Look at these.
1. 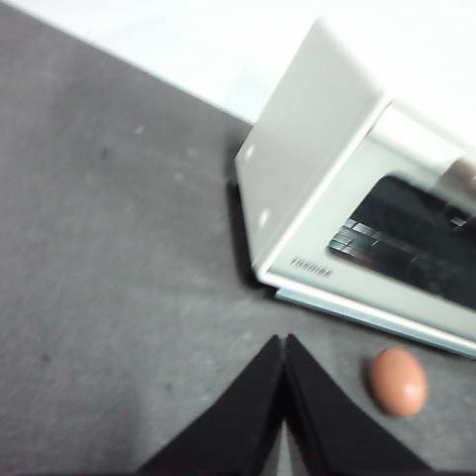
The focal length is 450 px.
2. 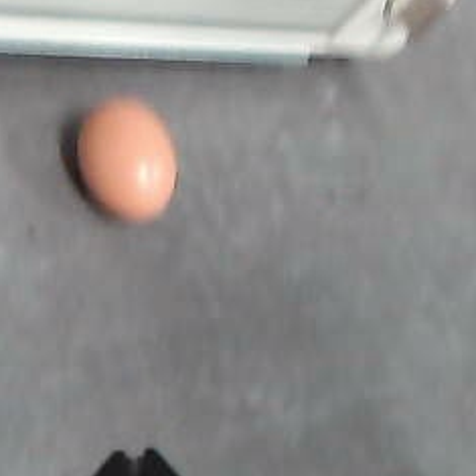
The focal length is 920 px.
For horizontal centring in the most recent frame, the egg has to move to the right.
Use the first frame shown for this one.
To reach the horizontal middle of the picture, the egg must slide left.
